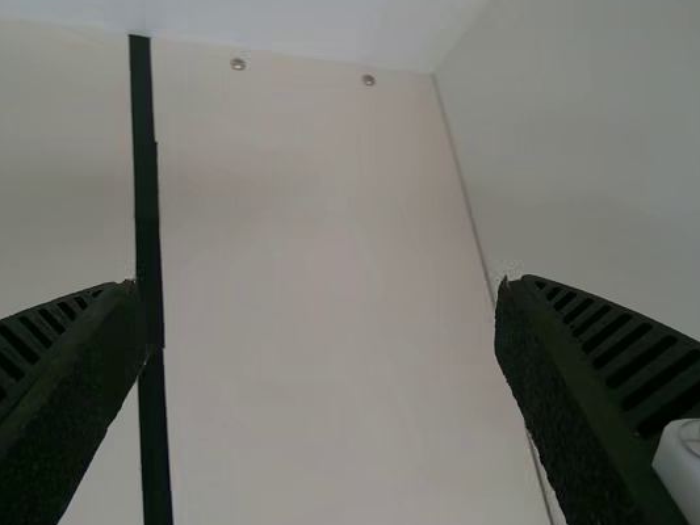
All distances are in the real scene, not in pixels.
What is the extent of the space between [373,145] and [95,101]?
0.842 feet

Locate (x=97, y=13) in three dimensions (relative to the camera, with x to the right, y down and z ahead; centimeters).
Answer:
(-21.9, -21.6, 44.5)

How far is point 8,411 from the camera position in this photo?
73 millimetres

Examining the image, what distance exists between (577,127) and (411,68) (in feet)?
0.766

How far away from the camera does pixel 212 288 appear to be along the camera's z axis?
0.410 metres

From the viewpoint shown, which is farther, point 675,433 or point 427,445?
point 427,445

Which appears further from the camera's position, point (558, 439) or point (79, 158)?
point (79, 158)

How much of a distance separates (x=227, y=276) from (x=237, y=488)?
15.9 cm

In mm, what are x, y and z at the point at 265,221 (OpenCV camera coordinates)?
(-73, -36, 449)

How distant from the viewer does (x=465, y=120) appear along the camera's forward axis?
54.3 cm

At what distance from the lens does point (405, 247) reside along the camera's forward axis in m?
0.492

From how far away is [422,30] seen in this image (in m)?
0.530

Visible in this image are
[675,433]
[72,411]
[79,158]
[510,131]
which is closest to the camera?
[675,433]

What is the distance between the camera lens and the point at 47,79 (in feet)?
1.396

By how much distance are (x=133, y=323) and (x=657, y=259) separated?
351 mm

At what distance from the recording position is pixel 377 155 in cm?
52.2

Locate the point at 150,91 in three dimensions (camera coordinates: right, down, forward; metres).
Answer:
(-0.177, -0.152, 0.456)

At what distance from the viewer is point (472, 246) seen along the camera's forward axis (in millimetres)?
523

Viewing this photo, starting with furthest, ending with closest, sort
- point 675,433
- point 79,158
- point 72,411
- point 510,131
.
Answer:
point 510,131 → point 79,158 → point 72,411 → point 675,433

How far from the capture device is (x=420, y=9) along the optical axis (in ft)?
1.654

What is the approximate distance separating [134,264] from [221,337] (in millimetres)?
87

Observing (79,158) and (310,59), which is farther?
(310,59)

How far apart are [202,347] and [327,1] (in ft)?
1.084
